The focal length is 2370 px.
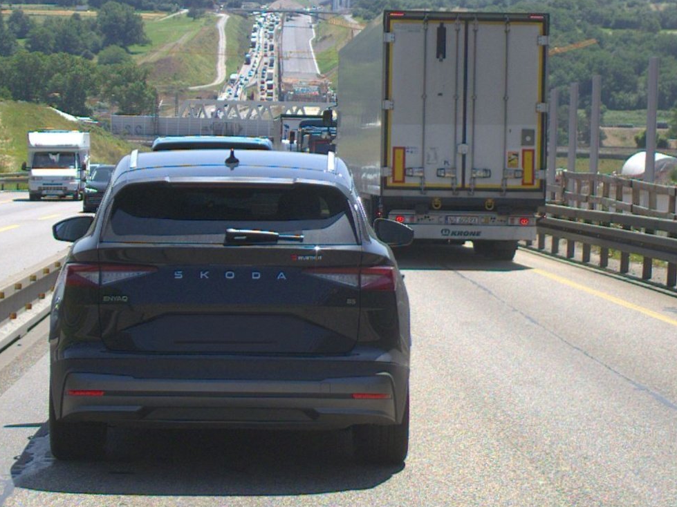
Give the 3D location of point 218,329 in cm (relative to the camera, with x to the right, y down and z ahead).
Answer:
(-56, 35, 1094)

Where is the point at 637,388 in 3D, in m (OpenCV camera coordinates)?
(2.14, 0.96, 17.06)

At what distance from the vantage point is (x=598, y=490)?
11.3m

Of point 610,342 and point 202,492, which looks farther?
point 610,342

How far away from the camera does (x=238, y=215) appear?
11.1m

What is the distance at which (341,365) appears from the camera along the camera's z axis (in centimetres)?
1100

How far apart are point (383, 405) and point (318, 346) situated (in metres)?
0.41

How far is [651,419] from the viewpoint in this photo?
14.9 meters

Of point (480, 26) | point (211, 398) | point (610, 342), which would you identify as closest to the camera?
point (211, 398)

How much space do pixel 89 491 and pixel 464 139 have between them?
85.2ft

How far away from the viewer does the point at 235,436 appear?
436 inches

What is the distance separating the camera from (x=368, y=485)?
11.4m

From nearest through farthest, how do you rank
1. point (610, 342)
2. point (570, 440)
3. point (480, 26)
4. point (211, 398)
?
point (211, 398) → point (570, 440) → point (610, 342) → point (480, 26)

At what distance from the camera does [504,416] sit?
48.8ft

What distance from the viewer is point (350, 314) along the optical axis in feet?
35.9

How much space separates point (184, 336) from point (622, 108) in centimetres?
6026

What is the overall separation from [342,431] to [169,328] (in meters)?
0.93

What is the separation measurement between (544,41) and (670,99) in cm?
2374

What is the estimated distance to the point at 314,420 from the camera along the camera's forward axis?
10953 millimetres

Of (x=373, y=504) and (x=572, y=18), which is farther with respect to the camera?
(x=572, y=18)

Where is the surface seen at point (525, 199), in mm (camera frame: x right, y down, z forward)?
(2900, -824, 36937)

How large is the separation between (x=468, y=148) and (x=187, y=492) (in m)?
25.9
